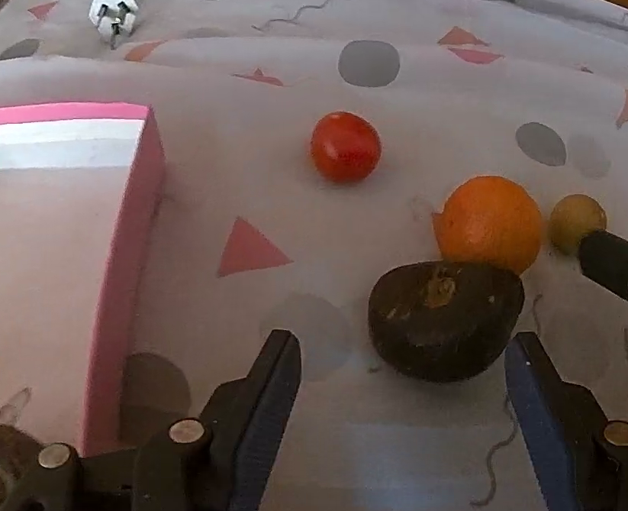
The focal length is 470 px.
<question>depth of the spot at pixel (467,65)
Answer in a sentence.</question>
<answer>In camera coordinates, the spot at pixel (467,65) has a depth of 8.5 in.</answer>
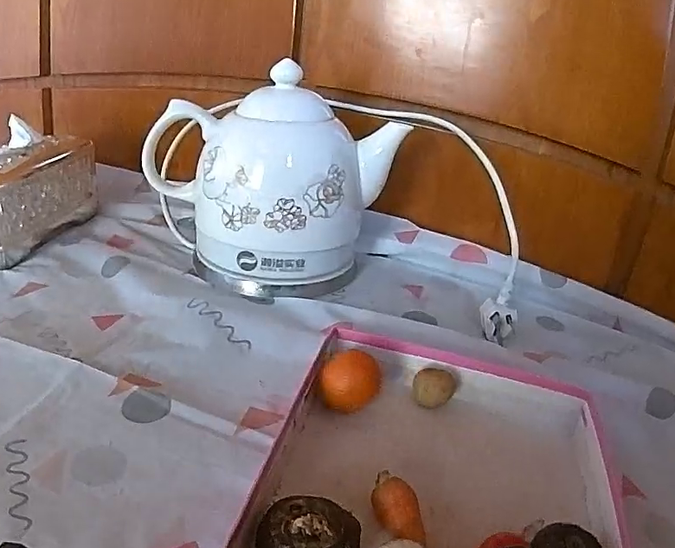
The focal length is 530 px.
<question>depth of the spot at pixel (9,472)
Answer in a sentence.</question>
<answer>In camera coordinates, the spot at pixel (9,472) has a depth of 9.1 in.</answer>
